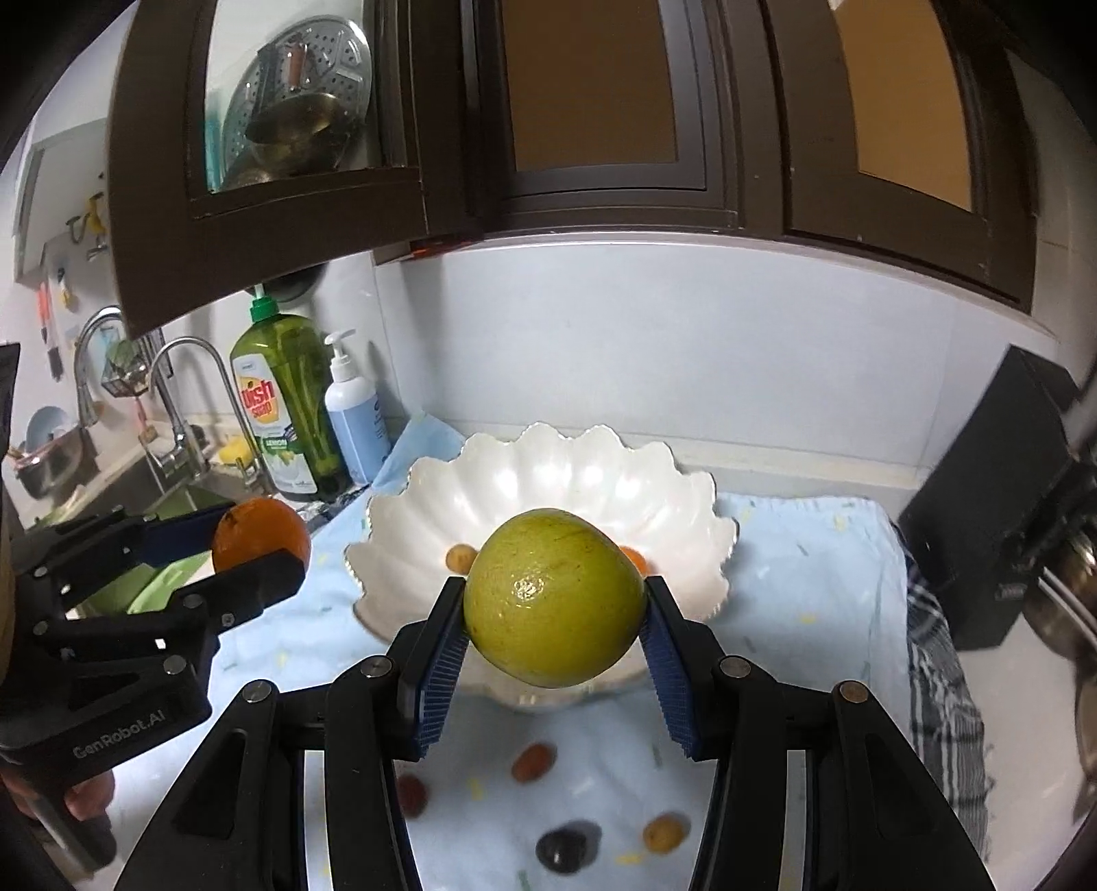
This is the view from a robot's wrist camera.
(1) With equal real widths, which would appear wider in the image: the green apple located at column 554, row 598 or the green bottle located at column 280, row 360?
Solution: the green apple
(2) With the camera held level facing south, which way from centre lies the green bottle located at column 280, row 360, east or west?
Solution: east
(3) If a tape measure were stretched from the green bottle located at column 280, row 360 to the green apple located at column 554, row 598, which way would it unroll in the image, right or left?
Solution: right
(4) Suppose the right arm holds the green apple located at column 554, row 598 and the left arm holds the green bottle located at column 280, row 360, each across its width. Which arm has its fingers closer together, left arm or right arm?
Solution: right arm
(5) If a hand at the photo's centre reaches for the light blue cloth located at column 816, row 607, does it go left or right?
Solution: right
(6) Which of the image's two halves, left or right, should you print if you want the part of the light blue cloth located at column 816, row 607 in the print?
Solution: right
